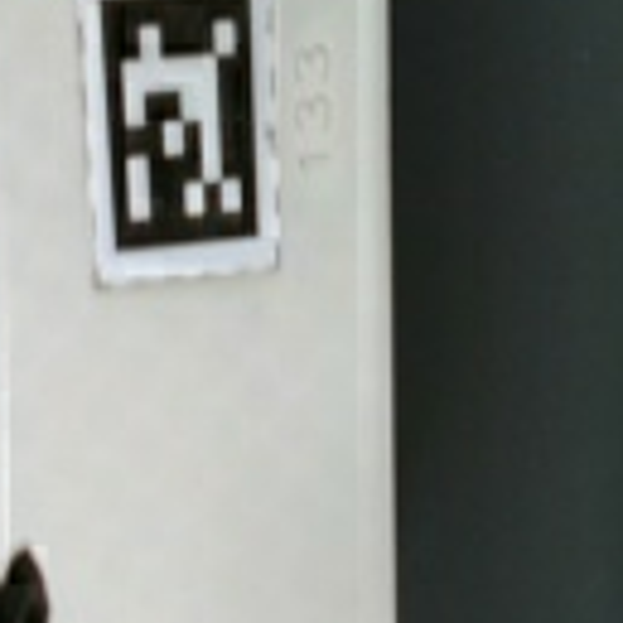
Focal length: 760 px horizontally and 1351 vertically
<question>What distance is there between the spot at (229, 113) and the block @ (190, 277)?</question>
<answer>0.6 in.</answer>
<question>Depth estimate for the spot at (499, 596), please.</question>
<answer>6.1 in.</answer>
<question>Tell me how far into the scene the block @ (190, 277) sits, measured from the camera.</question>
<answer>4.2 in.</answer>
